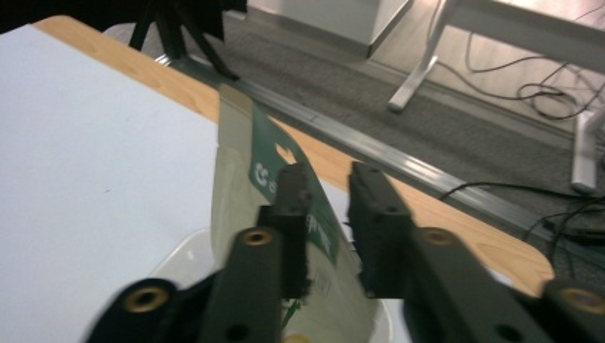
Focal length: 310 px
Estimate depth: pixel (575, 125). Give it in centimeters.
133.8
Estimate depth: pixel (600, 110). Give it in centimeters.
126.9
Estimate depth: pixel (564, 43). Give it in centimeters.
116.8
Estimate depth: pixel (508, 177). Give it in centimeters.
115.2
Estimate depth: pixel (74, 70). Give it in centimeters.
41.0
